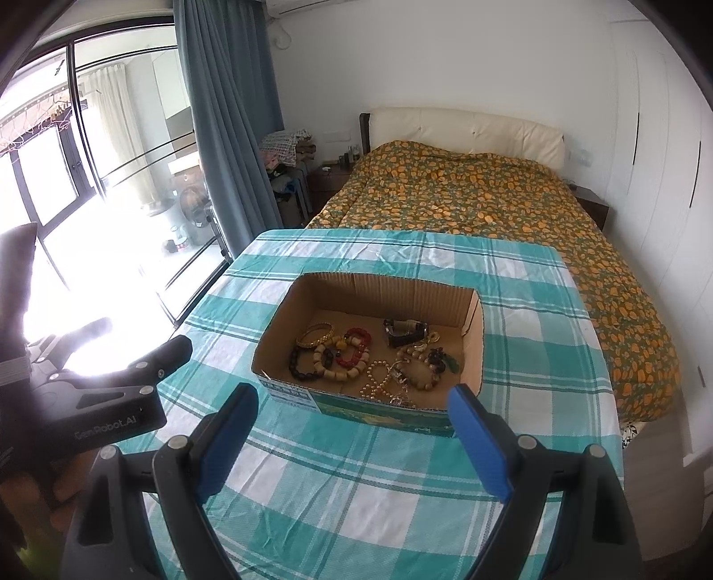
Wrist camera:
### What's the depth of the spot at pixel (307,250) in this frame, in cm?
68.8 centimetres.

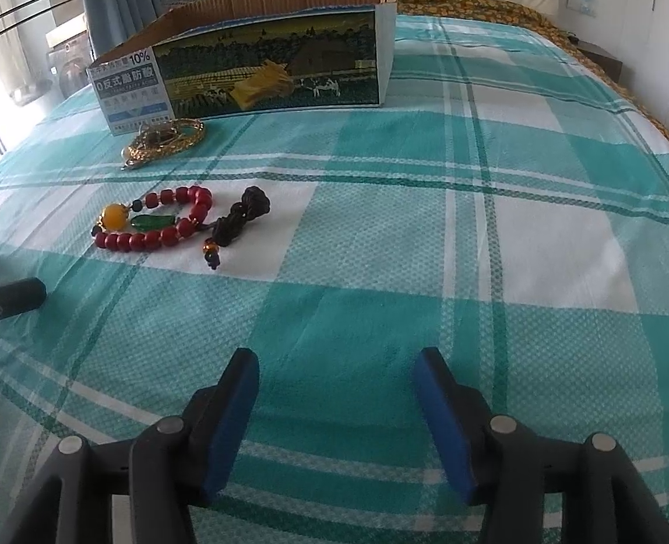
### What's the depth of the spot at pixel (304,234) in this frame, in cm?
17.5 centimetres.

